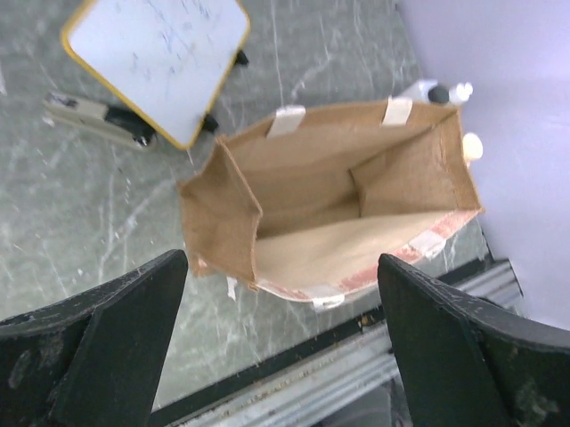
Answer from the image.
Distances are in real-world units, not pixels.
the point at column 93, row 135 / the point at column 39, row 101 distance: 8.3 cm
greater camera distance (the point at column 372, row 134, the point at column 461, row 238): the point at column 461, row 238
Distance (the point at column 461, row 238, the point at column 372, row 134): 44.9 cm
